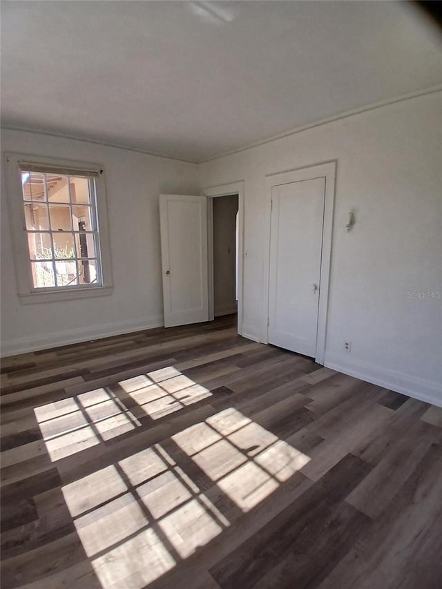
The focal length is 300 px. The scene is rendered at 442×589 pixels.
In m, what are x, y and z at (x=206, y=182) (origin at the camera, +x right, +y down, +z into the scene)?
(-0.25, -1.85, 4.91)

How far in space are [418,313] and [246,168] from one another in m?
2.79

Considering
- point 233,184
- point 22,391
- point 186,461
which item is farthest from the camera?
point 233,184

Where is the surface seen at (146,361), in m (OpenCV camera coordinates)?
(-0.91, 0.81, 3.60)

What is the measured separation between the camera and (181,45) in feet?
6.31

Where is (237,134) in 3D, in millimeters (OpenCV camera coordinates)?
(196, -1934, 3588)

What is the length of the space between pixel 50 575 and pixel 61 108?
11.6ft

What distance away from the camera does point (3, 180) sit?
11.3ft

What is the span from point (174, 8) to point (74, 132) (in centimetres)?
261

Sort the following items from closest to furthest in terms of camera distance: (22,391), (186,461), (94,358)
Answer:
(186,461), (22,391), (94,358)

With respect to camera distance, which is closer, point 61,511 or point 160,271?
point 61,511

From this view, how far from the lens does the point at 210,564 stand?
1.37m

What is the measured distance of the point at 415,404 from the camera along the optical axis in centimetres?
266

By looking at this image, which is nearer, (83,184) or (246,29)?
(246,29)

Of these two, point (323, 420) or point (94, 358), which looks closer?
point (323, 420)

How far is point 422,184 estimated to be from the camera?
256cm

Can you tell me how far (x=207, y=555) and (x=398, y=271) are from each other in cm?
263

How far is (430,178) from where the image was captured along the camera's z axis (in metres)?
2.51

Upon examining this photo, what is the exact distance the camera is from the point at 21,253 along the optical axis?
365 cm

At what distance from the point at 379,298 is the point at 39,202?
13.6 ft

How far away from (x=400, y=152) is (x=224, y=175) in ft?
8.20

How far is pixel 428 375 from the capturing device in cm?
269

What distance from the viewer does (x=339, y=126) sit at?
3.05 metres
